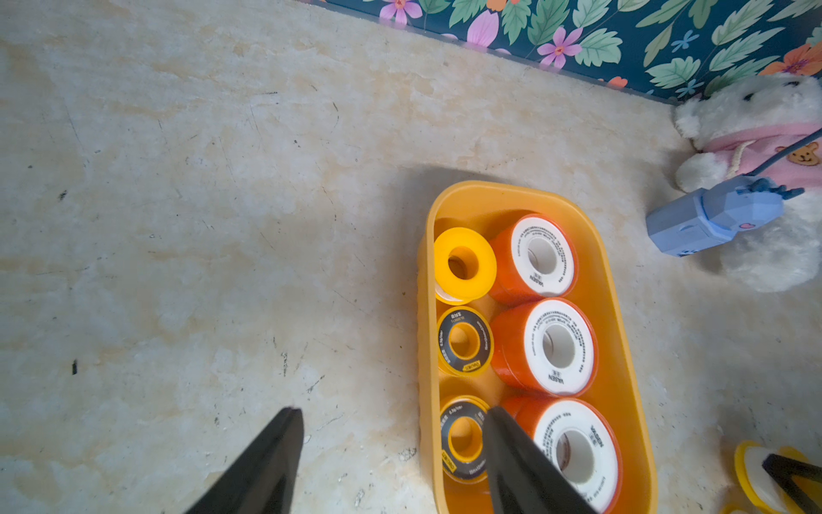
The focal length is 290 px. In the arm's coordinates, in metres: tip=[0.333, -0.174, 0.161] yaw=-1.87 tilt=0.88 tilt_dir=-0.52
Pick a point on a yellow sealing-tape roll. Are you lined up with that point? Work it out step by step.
Yellow sealing-tape roll: at (463, 254)
Spot straight below the gripper: (353, 397)
Offset right in the picture ≈ 0.085 m
Offset up in the picture ≈ 0.107 m
Picture right, in the arm's axes = (cos(yaw), sin(yaw)) = (cos(-1.87), sin(-1.87)) = (-0.295, -0.956)
Picture up, in the arm's axes = (-sin(yaw), cos(yaw)) = (0.956, -0.295)
Move = offset right · picture right + offset up · picture up = 0.085 · (-0.295, -0.956) + 0.107 · (0.956, -0.295) = (0.077, -0.113) m
New position = tip + move = (0.333, -0.174) + (0.077, -0.113) = (0.410, -0.287) m
Length of the move = √(0.077² + (-0.113)²) = 0.137 m
Lined up (within 0.02 m)? 0.137 ≥ 0.02, so no
